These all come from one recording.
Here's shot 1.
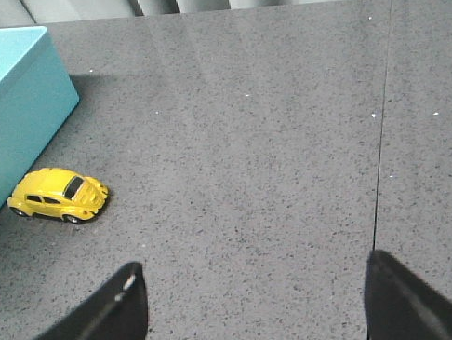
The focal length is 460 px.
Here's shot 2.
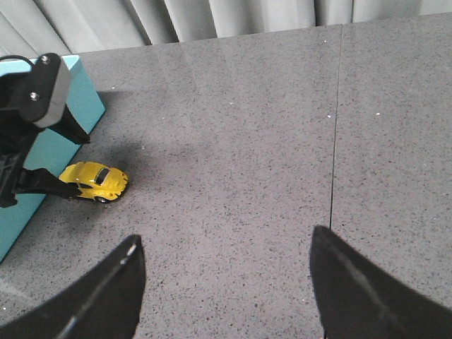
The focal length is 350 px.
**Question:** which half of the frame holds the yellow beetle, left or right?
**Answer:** left

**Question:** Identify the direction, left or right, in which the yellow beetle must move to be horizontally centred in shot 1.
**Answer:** right

